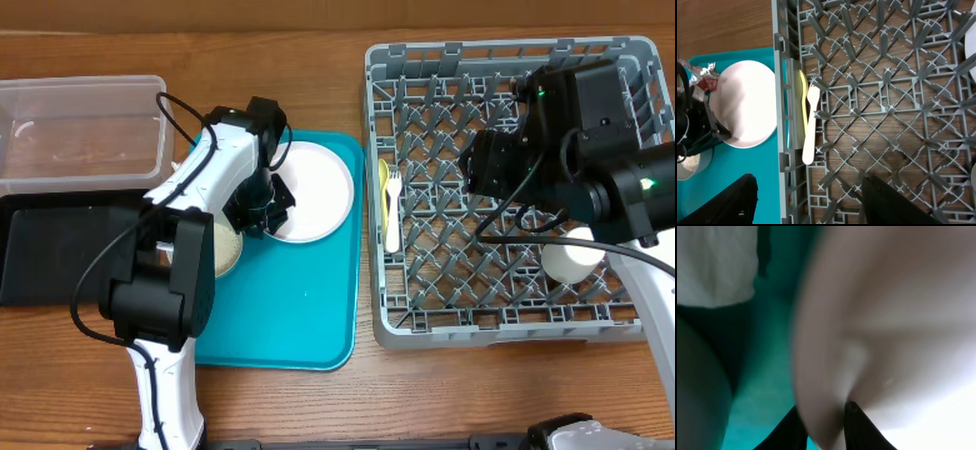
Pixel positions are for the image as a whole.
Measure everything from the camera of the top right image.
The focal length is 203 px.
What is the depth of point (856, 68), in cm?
36.8
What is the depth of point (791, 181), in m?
0.322
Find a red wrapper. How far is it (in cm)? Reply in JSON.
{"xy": [705, 81], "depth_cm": 44.2}
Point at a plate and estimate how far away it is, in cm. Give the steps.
Pixel: (745, 102)
Endpoints: (740, 61), (745, 148)
Span in pixels = √((745 − 740)² + (148 − 61)²) = 87 px
Physical span ≈ 19.2 cm
Depth = focal length × physical span / span in pixels = 203 × 19.2 / 87 = 44.8 cm
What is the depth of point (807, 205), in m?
0.366
